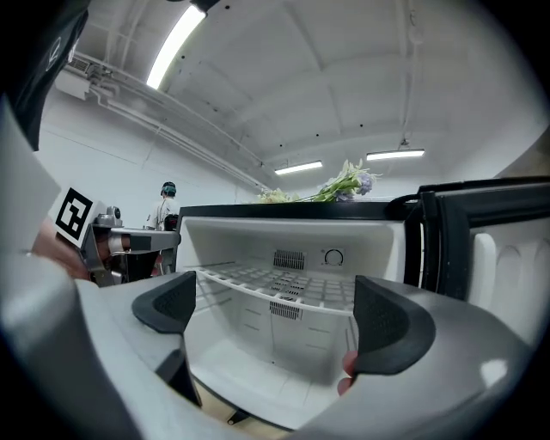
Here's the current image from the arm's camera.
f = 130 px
Q1. does the surface at <330, 223> sit further than 0.9 ft away from the lens
A1. No.

Q2. Kindly provide the distance between the surface at <272, 114> and the surface at <312, 111>. In feet, please. Digits only.
A2. 3.0

Q3. Does the surface at <284, 146> appear closer to the camera than the surface at <312, 111> in this picture?
A3. No.

Q4. please estimate depth for the surface at <250, 145>
In feet, please. Digits only.
A4. 12.1

